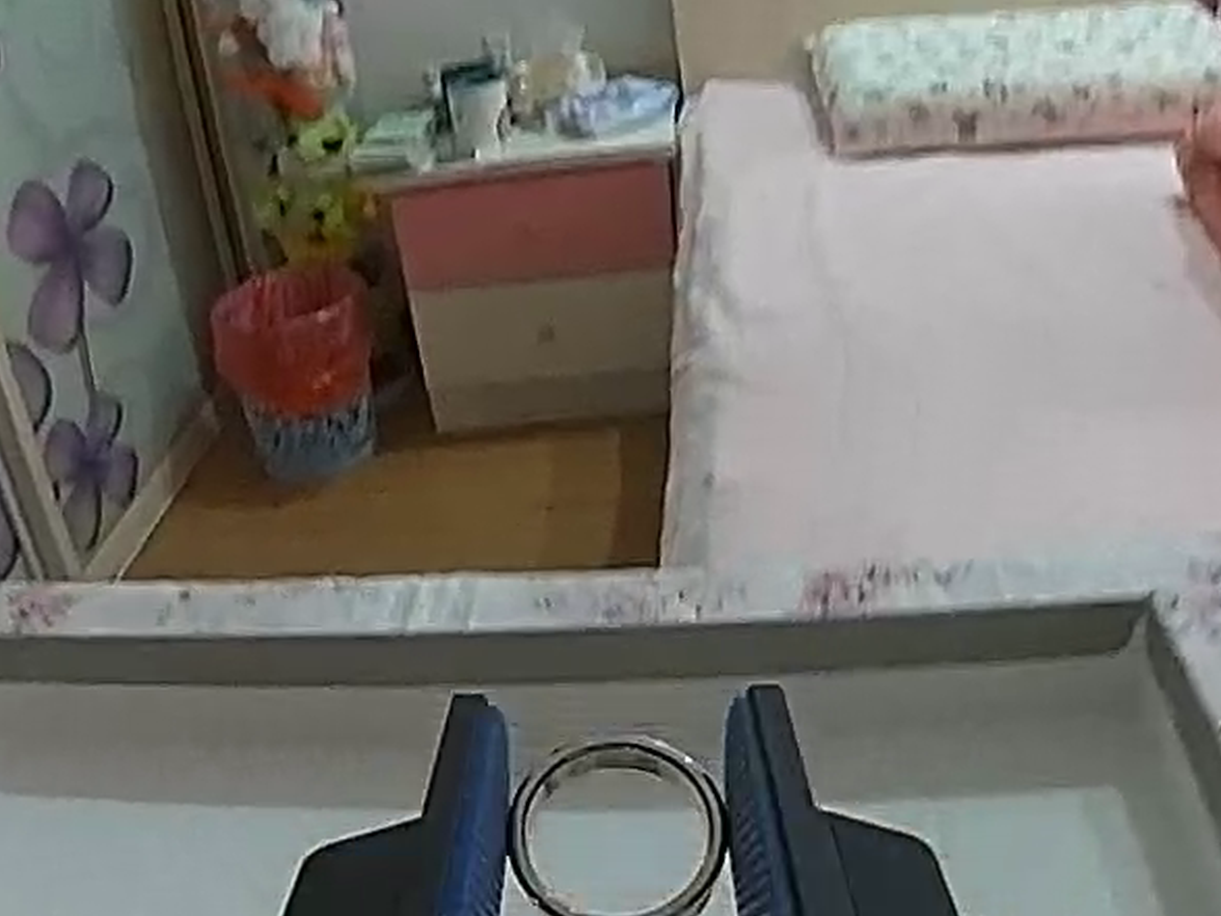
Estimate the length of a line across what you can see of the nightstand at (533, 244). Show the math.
Physical size ≈ 45.5 cm
Endpoints: (518, 140), (560, 419)
Size in the image = √((560 - 518)² + (419 - 140)²) = 282 px
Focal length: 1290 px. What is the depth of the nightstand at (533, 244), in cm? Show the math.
Depth = focal length × physical size / size in the image = 1290 × 45.5 / 282 = 208.1 cm
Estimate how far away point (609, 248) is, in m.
1.940
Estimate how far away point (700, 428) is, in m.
1.116
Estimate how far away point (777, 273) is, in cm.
139.0
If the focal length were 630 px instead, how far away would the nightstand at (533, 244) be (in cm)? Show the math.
Depth = focal length × physical size / size in the image = 630 × 45.5 / 282 = 101.6 cm
